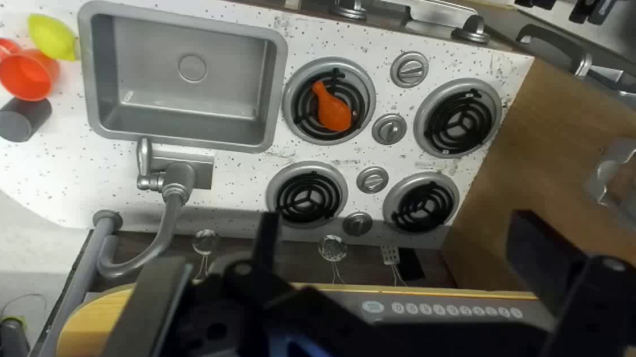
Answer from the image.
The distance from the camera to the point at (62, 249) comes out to 138.6 cm.
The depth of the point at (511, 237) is 15.9 cm.
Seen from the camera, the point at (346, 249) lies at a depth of 65.0 cm.
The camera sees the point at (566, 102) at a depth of 51.5 cm.
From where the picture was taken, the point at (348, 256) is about 65.9 cm away.
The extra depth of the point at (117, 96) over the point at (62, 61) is 7.9 cm.
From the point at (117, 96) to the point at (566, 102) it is 60.3 cm.
